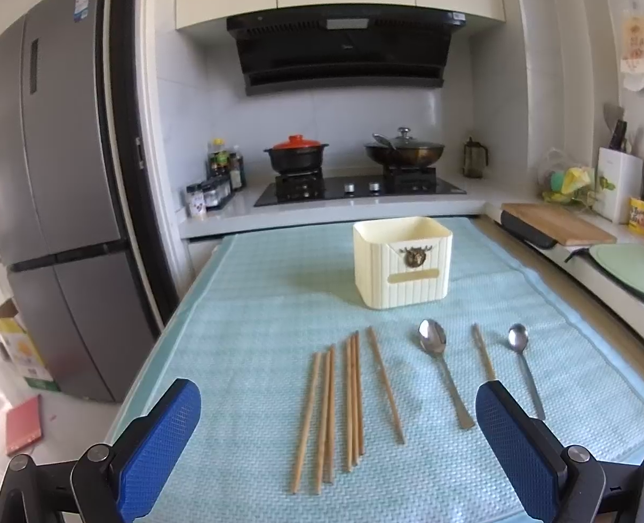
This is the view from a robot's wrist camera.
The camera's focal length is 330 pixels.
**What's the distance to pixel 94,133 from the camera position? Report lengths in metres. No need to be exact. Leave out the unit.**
0.82

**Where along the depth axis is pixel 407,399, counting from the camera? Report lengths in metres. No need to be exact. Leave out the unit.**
0.37

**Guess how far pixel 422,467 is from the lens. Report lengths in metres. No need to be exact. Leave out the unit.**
0.28

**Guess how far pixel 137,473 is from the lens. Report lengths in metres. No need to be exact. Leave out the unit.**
0.06

